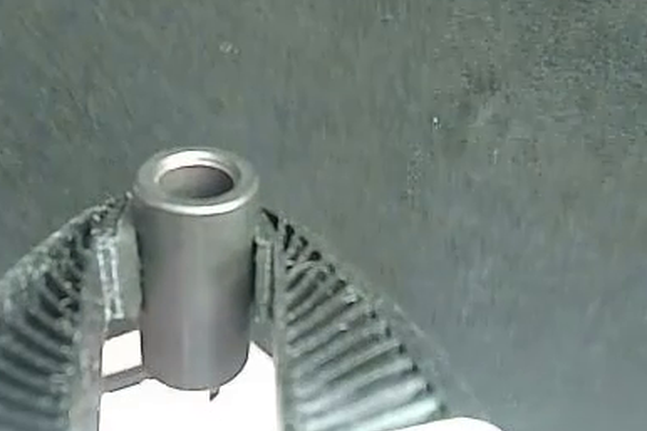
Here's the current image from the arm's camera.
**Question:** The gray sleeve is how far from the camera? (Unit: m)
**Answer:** 0.123 metres.

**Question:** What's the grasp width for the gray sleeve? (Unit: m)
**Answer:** 0.018 metres.

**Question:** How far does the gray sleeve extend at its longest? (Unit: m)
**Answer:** 0.042 metres.

